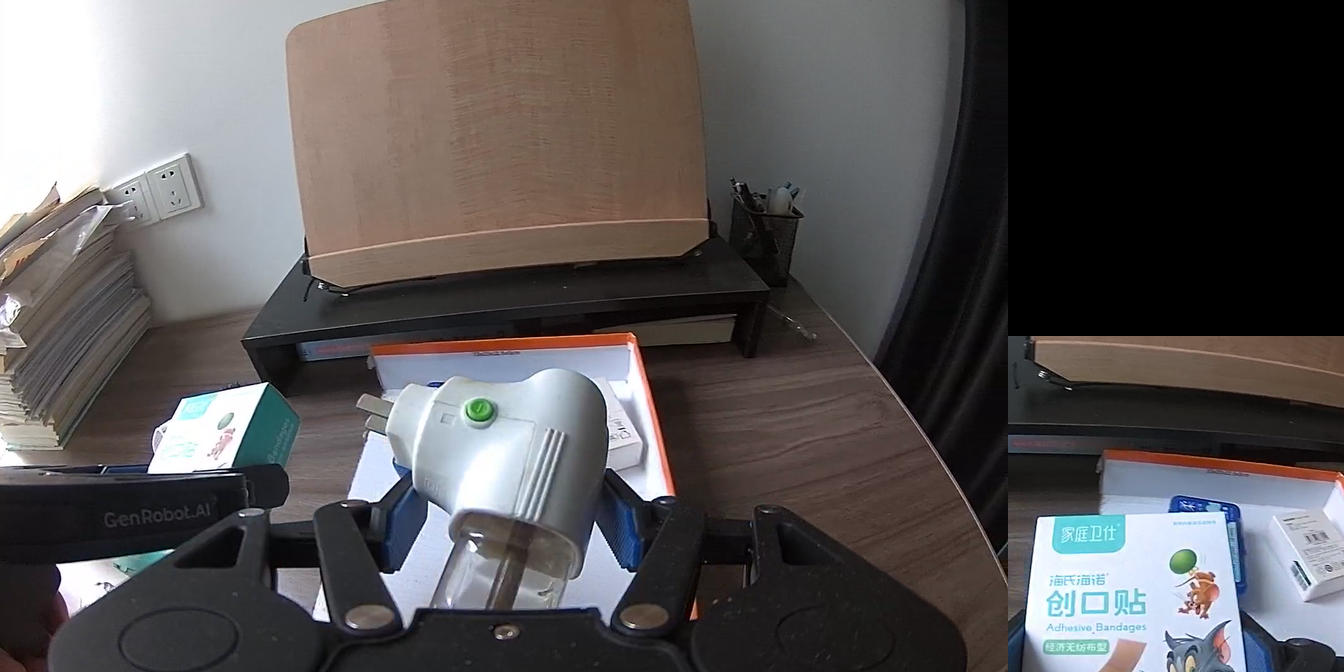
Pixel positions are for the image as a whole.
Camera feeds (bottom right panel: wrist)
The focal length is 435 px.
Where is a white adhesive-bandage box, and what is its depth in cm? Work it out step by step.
Position in the image: (1135, 618)
Opposite edges: (1026, 618), (1241, 634)
Apparent size = √((1241 - 1026)² + (634 - 618)²) = 216 px
Physical size ≈ 6.6 cm
Depth = focal length × physical size / apparent size = 435 × 6.6 / 216 = 13.3 cm
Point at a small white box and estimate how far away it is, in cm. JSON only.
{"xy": [1319, 556], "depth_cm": 33.0}
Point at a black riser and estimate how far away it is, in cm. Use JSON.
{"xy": [1181, 433], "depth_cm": 34.9}
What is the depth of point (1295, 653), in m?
0.101
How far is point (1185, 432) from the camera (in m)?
0.350
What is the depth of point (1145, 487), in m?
0.379
